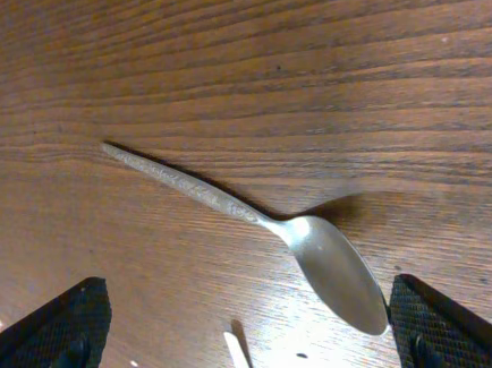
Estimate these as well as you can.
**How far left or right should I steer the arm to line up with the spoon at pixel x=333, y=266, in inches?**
1.1 to the right

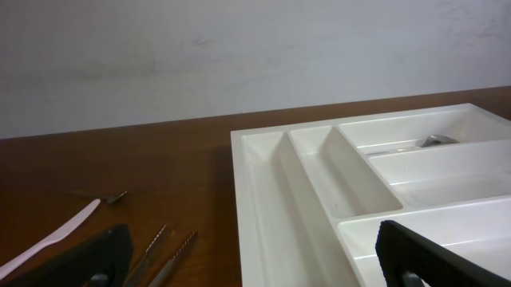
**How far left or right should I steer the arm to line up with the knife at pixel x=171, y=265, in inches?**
3.6 to the left

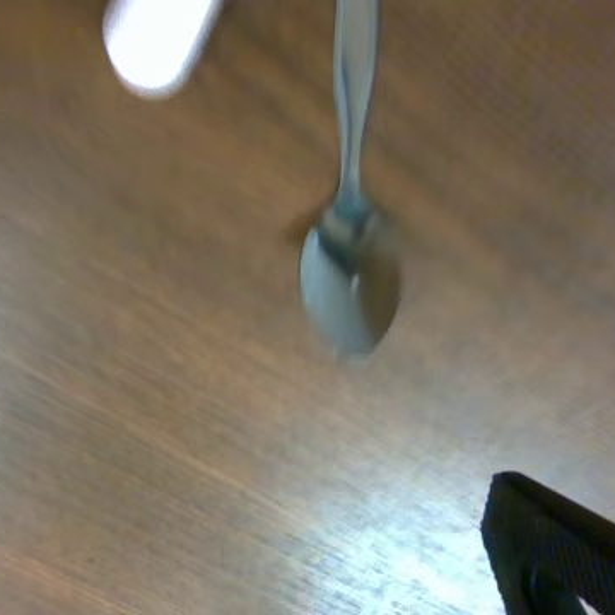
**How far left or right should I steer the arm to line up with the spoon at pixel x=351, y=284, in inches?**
1.4 to the right

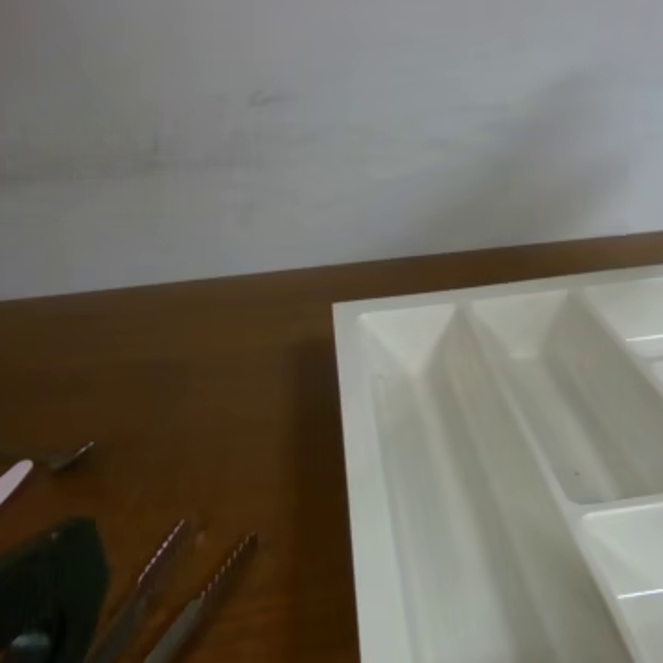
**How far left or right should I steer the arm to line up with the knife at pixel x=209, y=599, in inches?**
3.4 to the left

